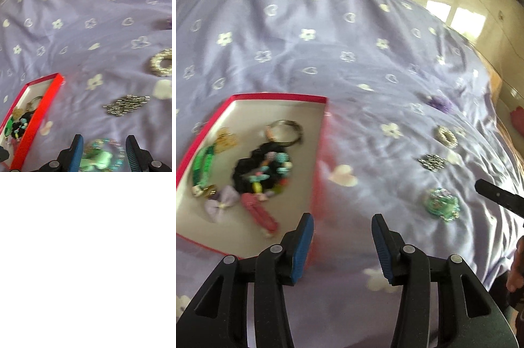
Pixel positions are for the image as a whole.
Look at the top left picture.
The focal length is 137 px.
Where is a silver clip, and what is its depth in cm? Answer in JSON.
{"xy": [126, 105], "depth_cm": 21.5}
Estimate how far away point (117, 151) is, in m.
0.167
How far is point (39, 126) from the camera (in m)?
0.296
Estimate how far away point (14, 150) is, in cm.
27.4
